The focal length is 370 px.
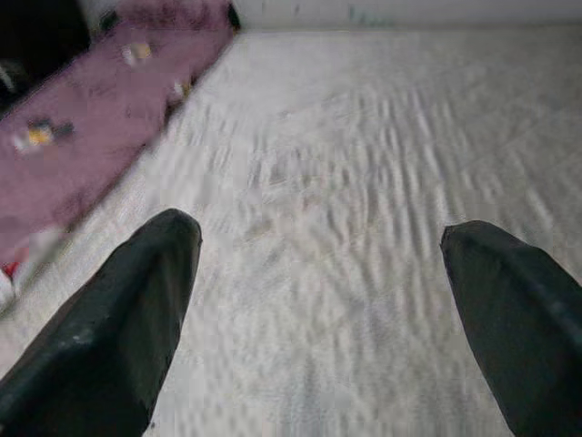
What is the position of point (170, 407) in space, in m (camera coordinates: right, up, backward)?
(-0.127, -0.202, -0.390)

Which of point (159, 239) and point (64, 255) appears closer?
point (159, 239)

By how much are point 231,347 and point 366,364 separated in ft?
0.510

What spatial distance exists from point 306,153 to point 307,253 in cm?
26.0

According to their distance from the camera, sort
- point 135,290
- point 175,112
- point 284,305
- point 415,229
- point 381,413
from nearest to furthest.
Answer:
point 135,290 → point 381,413 → point 284,305 → point 415,229 → point 175,112

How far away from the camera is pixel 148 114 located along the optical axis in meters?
0.852

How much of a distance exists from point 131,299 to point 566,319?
7.2cm

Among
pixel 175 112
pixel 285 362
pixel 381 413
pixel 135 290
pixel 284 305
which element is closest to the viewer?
pixel 135 290

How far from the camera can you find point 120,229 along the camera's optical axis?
0.597 metres

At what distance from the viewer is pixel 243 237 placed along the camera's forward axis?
1.859 feet

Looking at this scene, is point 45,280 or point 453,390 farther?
point 45,280

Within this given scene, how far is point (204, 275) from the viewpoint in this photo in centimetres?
51.7

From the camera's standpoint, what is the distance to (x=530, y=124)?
0.768m

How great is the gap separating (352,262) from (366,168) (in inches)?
8.85

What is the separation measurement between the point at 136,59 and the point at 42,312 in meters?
0.852

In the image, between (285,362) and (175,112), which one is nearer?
(285,362)

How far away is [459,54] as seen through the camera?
3.505 feet

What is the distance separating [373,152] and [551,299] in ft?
2.214

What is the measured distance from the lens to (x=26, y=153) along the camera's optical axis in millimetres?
768

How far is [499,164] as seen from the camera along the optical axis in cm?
67.0

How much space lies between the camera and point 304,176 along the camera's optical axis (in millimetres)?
670

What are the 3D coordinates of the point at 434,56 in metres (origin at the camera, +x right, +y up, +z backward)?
(0.414, 0.459, -1.065)

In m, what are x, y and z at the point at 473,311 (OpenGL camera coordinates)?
(0.044, -0.023, -0.089)
